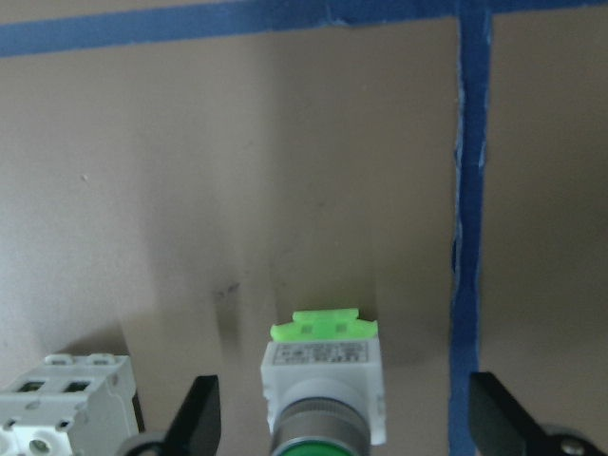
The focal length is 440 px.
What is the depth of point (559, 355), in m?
0.161
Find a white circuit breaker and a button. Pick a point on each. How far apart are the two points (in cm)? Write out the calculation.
White circuit breaker: at (66, 404), depth: about 14.7 cm
Button: at (324, 389), depth: about 12.6 cm
Gap in the image plane: about 8.7 cm
Depth gap = 14.7 - 12.6 = 2.1 cm
Total distance = sqrt(gap in the image plane^2 + depth gap^2) = sqrt(8.7^2 + 2.1^2) = 8.9 cm
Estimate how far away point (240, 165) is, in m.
0.149
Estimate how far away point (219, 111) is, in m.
0.144
